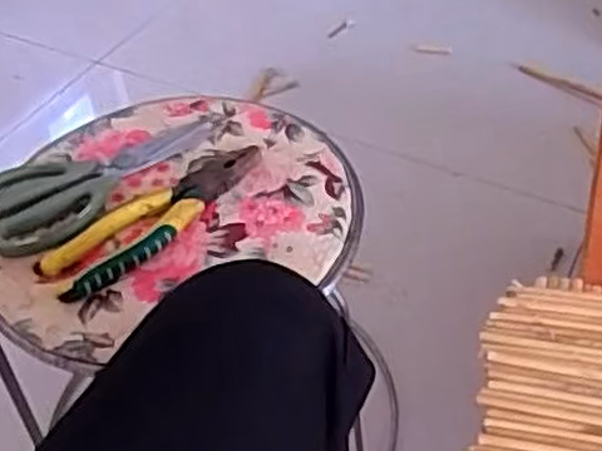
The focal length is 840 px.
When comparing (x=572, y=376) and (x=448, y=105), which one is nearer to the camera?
(x=572, y=376)

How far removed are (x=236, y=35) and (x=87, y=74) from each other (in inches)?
11.25

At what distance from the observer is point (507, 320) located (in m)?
0.654

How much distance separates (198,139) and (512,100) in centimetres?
70.5

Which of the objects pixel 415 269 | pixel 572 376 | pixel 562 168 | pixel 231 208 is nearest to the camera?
pixel 572 376

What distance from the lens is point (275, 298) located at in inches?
19.56

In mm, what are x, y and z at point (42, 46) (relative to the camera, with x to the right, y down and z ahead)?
(-439, -308, 1506)

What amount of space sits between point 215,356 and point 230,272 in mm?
49

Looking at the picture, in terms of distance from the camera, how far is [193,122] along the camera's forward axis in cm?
76.1

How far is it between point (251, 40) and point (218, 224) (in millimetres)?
988

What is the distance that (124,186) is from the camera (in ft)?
2.335

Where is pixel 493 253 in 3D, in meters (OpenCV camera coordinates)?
(0.245, 0.036, 1.051)

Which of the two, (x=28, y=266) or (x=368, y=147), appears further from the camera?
(x=368, y=147)

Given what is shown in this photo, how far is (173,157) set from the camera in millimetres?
727

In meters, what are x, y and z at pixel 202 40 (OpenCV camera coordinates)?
(-0.177, -0.340, 1.568)

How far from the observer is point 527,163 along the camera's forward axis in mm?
1170

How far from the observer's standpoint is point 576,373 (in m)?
0.608

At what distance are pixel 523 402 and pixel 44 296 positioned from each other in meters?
0.350

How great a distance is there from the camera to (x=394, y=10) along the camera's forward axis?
1.461 m

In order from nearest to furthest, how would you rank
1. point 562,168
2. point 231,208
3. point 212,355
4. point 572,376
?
point 212,355 < point 572,376 < point 231,208 < point 562,168

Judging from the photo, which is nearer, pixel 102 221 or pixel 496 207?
pixel 102 221

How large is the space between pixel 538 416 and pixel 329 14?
43.36 inches

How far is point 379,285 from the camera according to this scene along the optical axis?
102.8 centimetres
